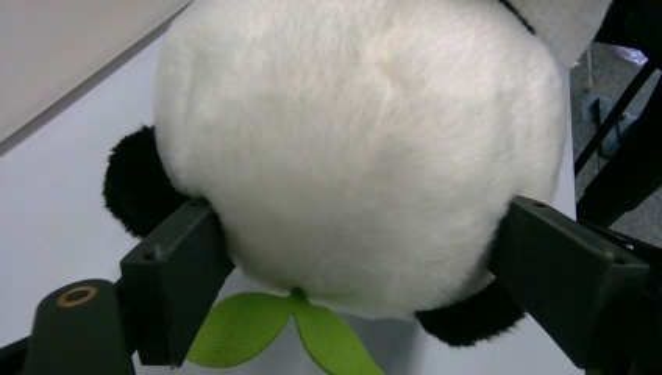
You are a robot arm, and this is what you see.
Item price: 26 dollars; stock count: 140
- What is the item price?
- 26 dollars
- Give me the depth of the green fabric leaf at pixel x=327, y=335. [m] Return JSON.
- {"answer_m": 0.085}
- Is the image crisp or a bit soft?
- A bit soft and grainy
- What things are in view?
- A panda plush with green leaves, black gripper jaws, a white surface
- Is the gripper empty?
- No
- Checking: how far is the surface at x=155, y=346 from the green fabric leaf at pixel x=327, y=335? [m] Return JSON.
- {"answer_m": 0.039}
